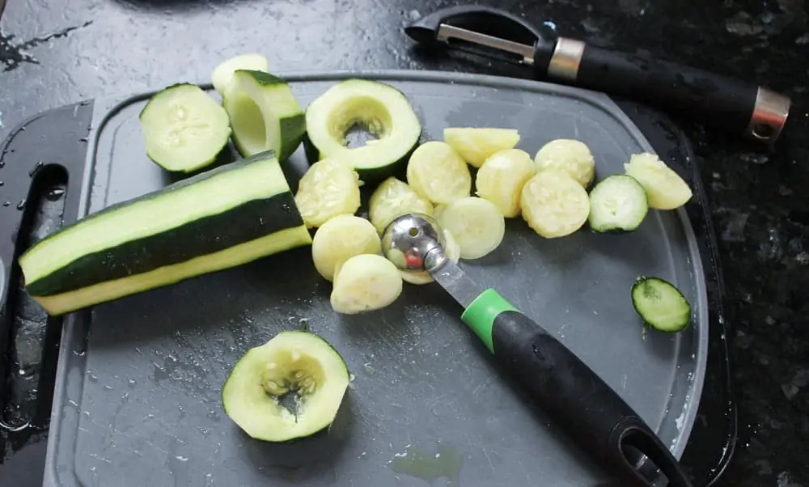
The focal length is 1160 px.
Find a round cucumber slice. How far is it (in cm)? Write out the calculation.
Position in the image: (283, 379)
Edge pixels: (226, 413), (343, 362)
Span in pixels = sqrt((343 - 226)**2 + (413 - 362)**2) = 128 px
True span ~ 5.0 cm
Distance from the camera = focal length * true span / span in pixels = 1160 * 5.0 / 128 = 45.3 cm
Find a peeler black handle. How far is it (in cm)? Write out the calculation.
Position in the image: (668, 88)
Edge pixels: (537, 64), (785, 120)
Span in pixels = sqrt((785 - 537)**2 + (120 - 64)**2) = 254 px
True span ~ 12.0 cm
Distance from the camera = focal length * true span / span in pixels = 1160 * 12.0 / 254 = 54.8 cm
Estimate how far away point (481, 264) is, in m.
0.507
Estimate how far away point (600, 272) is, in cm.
50.6
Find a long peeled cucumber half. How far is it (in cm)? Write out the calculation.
Position in the image: (167, 237)
Edge pixels: (27, 283), (291, 196)
Span in pixels = sqrt((291 - 27)**2 + (283 - 196)**2) = 278 px
True span ~ 11.4 cm
Distance from the camera = focal length * true span / span in pixels = 1160 * 11.4 / 278 = 47.6 cm
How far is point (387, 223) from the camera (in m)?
0.501
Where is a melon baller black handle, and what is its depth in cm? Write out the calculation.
Position in the image: (580, 400)
Edge pixels: (494, 319), (690, 486)
Span in pixels = sqrt((690 - 494)**2 + (486 - 319)**2) = 257 px
True span ~ 10.0 cm
Distance from the camera = focal length * true span / span in pixels = 1160 * 10.0 / 257 = 45.1 cm
